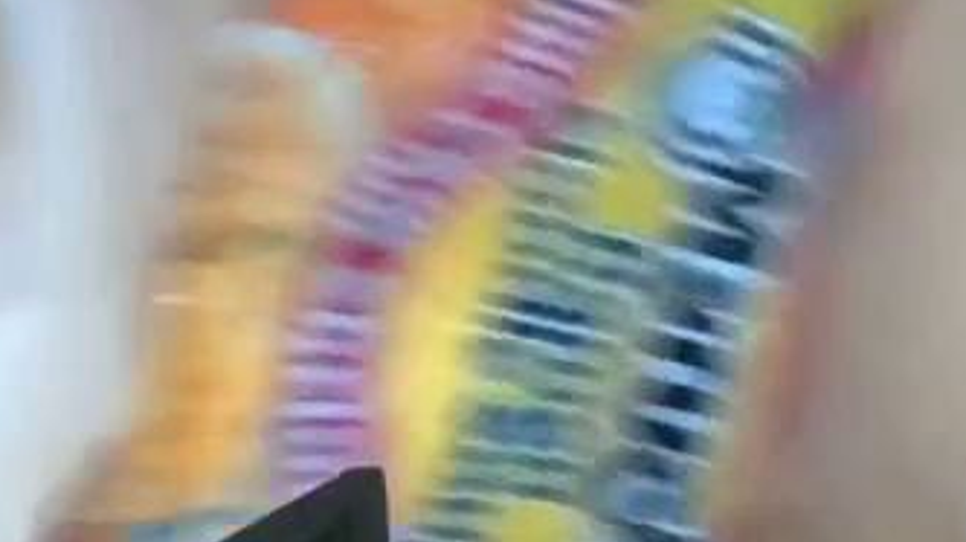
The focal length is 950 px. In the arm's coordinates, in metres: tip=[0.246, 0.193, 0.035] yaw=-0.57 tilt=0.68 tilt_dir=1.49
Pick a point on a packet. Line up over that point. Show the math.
Packet: at (526, 134)
Going straight down, the gripper lands at: (751, 530)
Offset right in the image ~ -0.028 m
Offset up in the image ~ 0.058 m
Image right, in the arm's axes = (cos(yaw), sin(yaw)) = (cos(-0.57), sin(-0.57)) = (0.842, -0.540)
Image up, in the arm's axes = (-sin(yaw), cos(yaw)) = (0.540, 0.842)
Move = offset right * image right + offset up * image up = -0.028 * (0.842, -0.540) + 0.058 * (0.540, 0.842) = (0.008, 0.064) m
Goal = tip + move = (0.246, 0.193) + (0.008, 0.064) = (0.254, 0.257) m
Distance to move = sqrt(0.008**2 + 0.064**2) = 0.064 m
Lined up before the move (within 0.02 m)? 0.064 >= 0.02, so no
